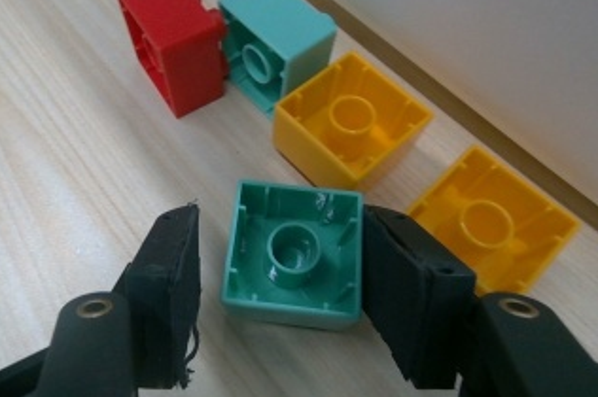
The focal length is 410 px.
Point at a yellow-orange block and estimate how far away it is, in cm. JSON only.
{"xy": [349, 118], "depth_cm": 12.0}
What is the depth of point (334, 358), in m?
0.108
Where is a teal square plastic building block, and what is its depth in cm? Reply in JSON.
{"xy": [275, 210], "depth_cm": 9.7}
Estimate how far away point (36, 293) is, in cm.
11.6
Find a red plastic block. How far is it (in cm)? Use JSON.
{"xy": [175, 29], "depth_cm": 11.5}
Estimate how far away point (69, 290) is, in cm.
11.7
